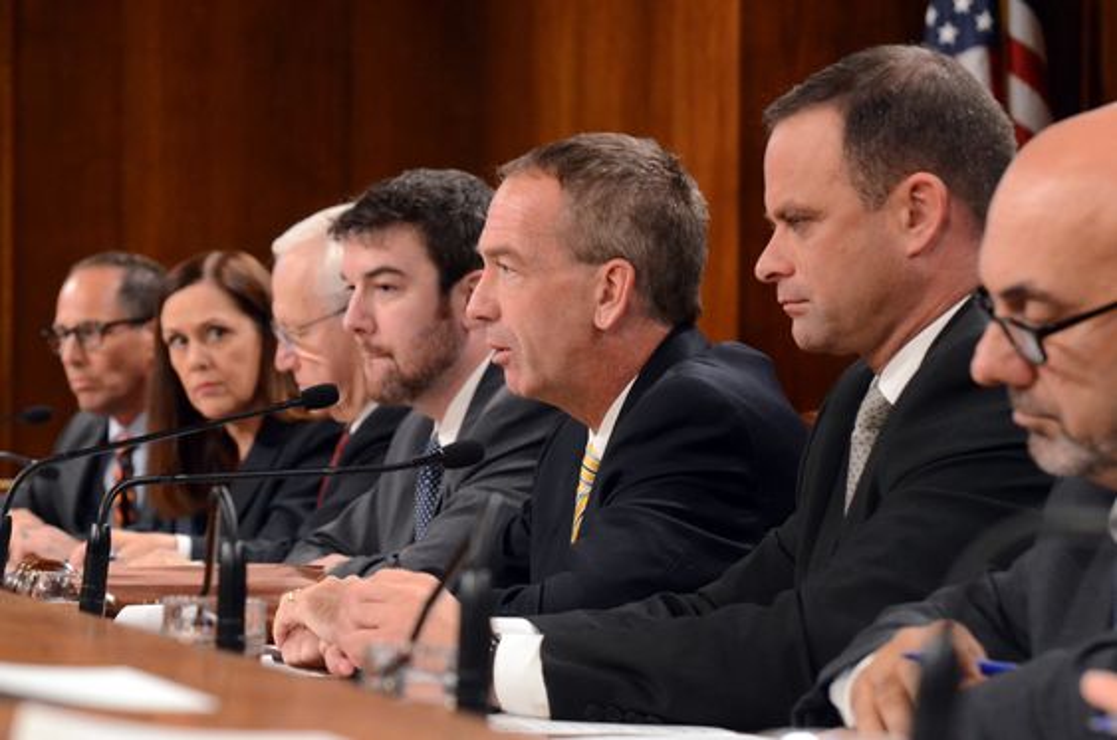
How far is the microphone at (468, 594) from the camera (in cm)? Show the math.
Edges: (494, 495), (477, 715)
Real span across the view ≈ 20.6 cm
Span in pixels = sqrt((494 - 477)^2 + (715 - 495)^2) = 221 px
Focal length ≈ 1980 px
Depth = focal length * real span / span in pixels = 1980 * 20.6 / 221 = 184.6 cm
